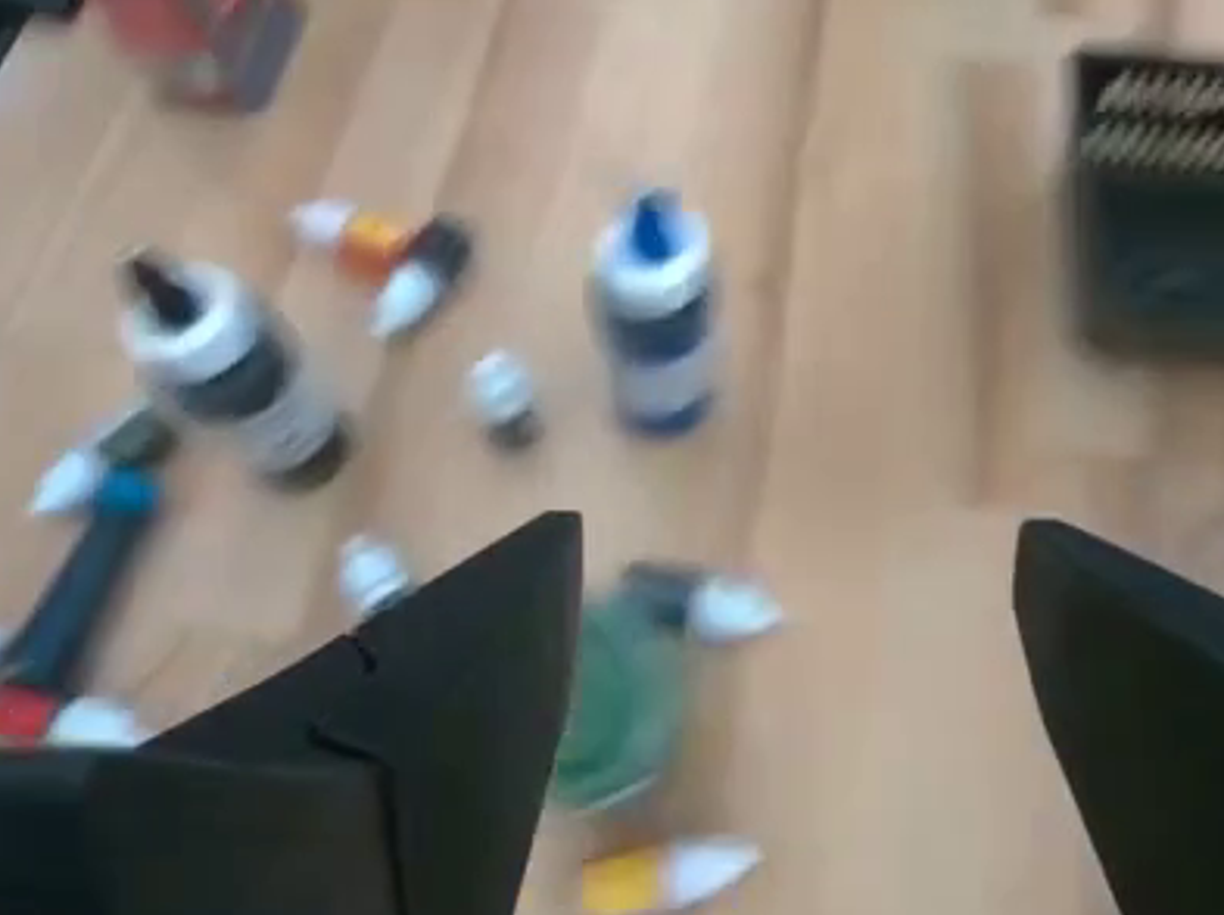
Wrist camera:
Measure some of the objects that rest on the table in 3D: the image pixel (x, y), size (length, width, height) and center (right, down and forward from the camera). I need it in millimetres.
- white bottle with black cap: [200, 340]; [35, 28, 106]; [-104, -19, 308] mm
- white bottle with blue cap: [652, 278]; [33, 31, 101]; [15, -36, 308] mm
- small glue tube: [499, 390]; [19, 18, 37]; [-34, -17, 338] mm
- small glue tube: [365, 244]; [46, 20, 18]; [-94, -80, 378] mm
- small glue tube: [434, 262]; [48, 18, 16]; [-68, -63, 370] mm

